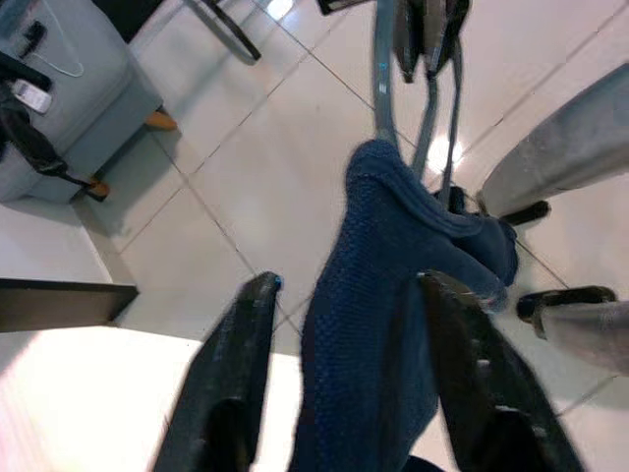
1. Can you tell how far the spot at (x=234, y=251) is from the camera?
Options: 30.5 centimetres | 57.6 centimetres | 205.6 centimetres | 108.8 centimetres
108.8 centimetres
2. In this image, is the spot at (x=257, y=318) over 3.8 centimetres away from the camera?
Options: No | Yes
Yes
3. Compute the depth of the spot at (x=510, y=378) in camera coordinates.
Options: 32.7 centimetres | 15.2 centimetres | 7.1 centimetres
7.1 centimetres
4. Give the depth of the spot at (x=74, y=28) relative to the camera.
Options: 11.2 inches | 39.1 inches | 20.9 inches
39.1 inches
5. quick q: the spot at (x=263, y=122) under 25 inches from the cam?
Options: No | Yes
No
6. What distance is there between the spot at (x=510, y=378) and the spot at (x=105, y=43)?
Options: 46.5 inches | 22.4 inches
46.5 inches
